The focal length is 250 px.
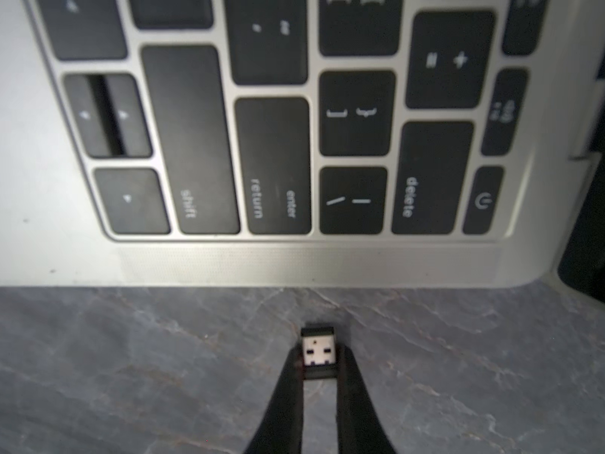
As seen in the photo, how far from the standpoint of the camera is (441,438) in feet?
0.364

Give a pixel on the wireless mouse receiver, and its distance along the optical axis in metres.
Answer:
[318, 350], 0.092 metres

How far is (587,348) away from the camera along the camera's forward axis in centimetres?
8.6

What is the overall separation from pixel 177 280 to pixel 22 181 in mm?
43

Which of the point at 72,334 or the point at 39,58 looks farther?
the point at 72,334

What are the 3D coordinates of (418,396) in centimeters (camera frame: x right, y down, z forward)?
(4.7, 6.3, 10.2)

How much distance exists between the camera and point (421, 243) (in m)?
0.066

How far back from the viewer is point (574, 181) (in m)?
0.058

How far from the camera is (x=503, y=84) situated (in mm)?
50

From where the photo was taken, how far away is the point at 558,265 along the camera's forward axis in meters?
0.066

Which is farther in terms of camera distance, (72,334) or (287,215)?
(72,334)

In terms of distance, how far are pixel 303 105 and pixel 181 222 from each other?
0.042m

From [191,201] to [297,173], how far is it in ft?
0.093

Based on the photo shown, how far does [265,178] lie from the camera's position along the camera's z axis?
0.205 ft

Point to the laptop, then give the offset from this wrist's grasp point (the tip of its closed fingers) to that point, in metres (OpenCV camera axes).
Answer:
(225,263), offset (-0.027, -0.039, -0.024)

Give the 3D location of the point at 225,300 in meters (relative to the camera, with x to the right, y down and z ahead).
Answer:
(-0.026, 0.023, 0.089)

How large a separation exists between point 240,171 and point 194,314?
56 mm

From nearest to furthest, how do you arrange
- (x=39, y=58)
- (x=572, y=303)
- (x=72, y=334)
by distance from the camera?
(x=39, y=58)
(x=572, y=303)
(x=72, y=334)

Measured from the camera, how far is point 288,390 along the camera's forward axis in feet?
0.254
